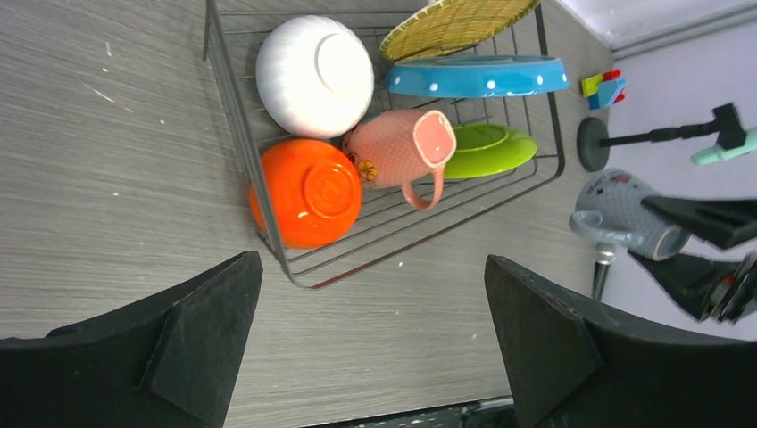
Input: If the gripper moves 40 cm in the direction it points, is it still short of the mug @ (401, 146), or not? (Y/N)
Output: N
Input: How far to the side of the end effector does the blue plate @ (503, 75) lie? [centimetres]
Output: 11.3 cm right
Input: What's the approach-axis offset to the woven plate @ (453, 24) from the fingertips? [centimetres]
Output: ~33.8 cm
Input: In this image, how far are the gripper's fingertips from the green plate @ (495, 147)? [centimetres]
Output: ~31.4 cm
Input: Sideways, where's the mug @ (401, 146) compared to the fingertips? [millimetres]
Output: 24 mm right
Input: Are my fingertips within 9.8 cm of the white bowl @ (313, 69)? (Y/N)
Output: N
